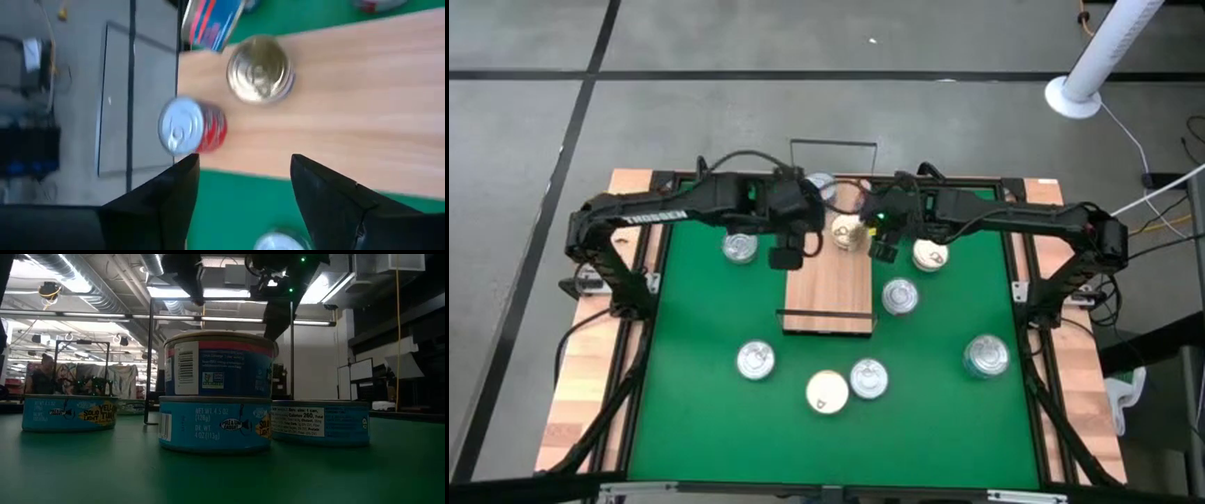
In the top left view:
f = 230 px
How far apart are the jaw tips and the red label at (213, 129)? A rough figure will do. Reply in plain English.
The red label at (213, 129) sits 20 centimetres from the gripper's fingertips.
